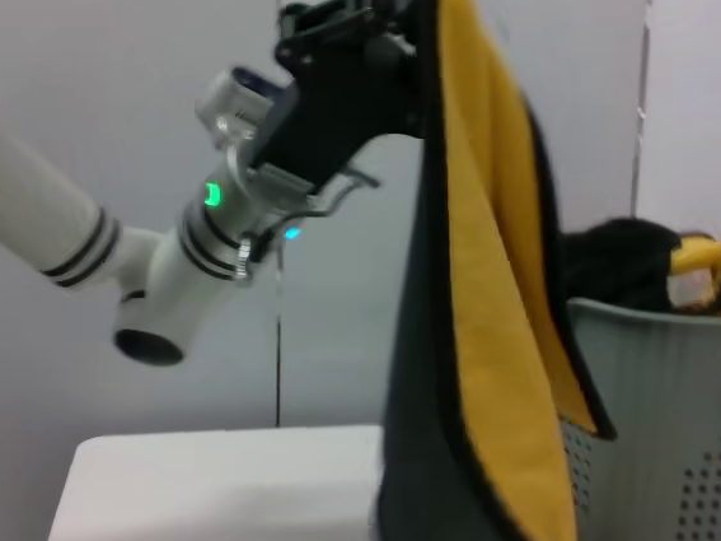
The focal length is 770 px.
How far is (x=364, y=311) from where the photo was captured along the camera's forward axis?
864mm

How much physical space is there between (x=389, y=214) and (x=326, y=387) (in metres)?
0.209

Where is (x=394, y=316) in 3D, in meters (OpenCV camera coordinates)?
(0.039, 0.052, 0.874)

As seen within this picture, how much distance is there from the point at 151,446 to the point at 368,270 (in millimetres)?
292

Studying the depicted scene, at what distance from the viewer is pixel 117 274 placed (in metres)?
0.510

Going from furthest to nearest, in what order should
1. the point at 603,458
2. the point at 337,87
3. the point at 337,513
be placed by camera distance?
the point at 337,513, the point at 603,458, the point at 337,87

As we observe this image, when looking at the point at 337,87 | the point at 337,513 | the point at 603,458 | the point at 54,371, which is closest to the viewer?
the point at 337,87

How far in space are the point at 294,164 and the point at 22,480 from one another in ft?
1.836

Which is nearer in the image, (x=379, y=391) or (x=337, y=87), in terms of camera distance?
(x=337, y=87)

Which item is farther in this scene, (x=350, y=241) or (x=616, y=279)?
(x=350, y=241)

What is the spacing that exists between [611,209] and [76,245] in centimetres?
63.1

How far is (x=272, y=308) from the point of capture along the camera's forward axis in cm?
84.0

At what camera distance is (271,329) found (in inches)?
33.21

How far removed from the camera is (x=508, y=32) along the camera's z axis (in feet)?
2.757

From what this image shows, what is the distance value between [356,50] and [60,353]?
1.794ft

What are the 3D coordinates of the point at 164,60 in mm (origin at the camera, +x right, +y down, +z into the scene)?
(-193, -207, 768)

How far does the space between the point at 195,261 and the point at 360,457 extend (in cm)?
34.0

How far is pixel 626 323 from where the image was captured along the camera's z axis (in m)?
0.470

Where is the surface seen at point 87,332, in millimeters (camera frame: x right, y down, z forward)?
(-282, 64, 795)

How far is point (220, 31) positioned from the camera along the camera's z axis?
77.6cm

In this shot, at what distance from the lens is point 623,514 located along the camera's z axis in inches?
19.30

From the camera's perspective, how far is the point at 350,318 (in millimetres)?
863

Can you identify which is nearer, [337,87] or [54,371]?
[337,87]
